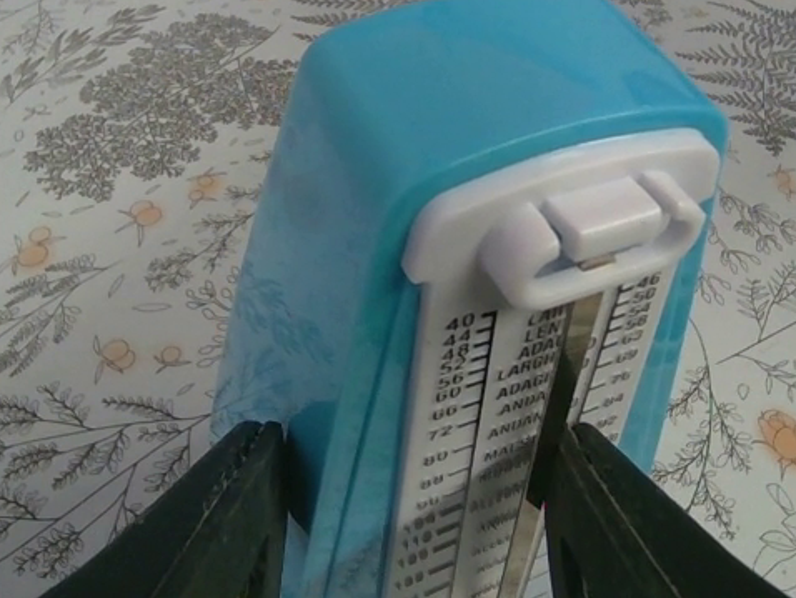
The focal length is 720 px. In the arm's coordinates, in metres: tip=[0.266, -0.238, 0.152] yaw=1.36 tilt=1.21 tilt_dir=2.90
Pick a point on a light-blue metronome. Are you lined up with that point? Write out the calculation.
Light-blue metronome: pixel (492, 180)
Going straight down, the gripper lands at: (418, 463)
Gap right in the image ≈ 0.003 m
Gap up in the image ≈ 0.003 m
Image right, in the arm's axes = (cos(yaw), sin(yaw)) = (cos(1.36), sin(1.36)) = (0.209, 0.978)
Image up, in the arm's axes = (-sin(yaw), cos(yaw)) = (-0.978, 0.209)
Move = gap right * image right + gap up * image up = 0.003 * (0.209, 0.978) + 0.003 * (-0.978, 0.209) = (-0.002, 0.004) m
Target = tip + move = (0.266, -0.238) + (-0.002, 0.004) = (0.264, -0.234) m
Length of the move = sqrt((-0.002)^2 + 0.004^2) = 0.004 m
Lined up (within 0.02 m)? 0.004 < 0.02, so yes
